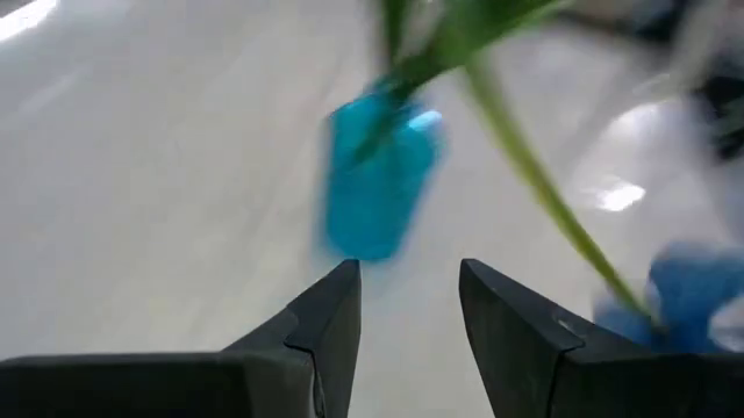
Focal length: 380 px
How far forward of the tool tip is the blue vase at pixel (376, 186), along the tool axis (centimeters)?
For the fingertips to be even with the blue vase at pixel (376, 186), the arm must advance 10.0 cm.
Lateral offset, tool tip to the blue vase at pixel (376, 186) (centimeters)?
The left/right gap between the gripper fingers and the blue vase at pixel (376, 186) measures 1.0 cm left.
